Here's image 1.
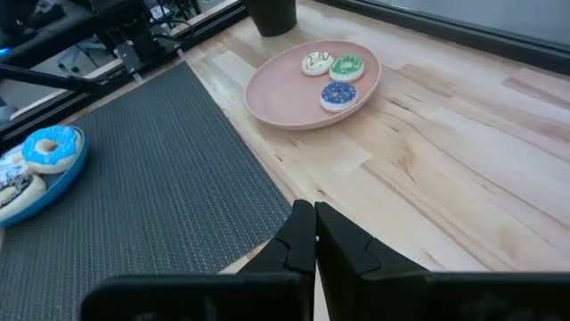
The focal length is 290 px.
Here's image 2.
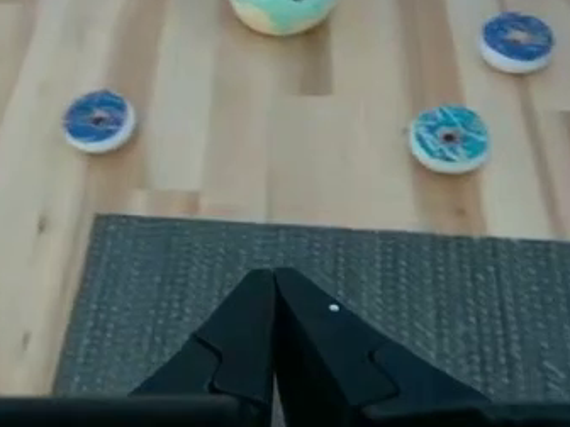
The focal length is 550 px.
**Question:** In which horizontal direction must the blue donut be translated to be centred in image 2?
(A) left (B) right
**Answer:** (A) left

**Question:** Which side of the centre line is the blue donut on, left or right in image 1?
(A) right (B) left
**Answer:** (B) left

